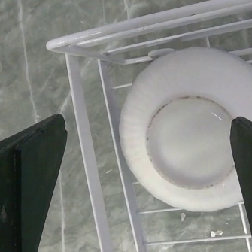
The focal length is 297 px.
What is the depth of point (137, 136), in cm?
17.9
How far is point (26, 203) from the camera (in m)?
0.101
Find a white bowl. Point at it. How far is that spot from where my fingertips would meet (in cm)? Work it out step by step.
Where the fingertips would meet: pixel (152, 120), depth ~ 14.9 cm
White bowl: pixel (198, 126), depth ~ 16.6 cm
Forward = object depth - fingertip depth = 16.6 - 14.9 = 1.7 cm
Right of the fingertips ~ 2.5 cm
Down from the fingertips ~ 0.6 cm
Distance = sqrt(forward**2 + right**2 + down**2) = sqrt(1.7**2 + 2.5**2 + 0.6**2) = 3.1 cm
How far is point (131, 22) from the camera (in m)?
0.141
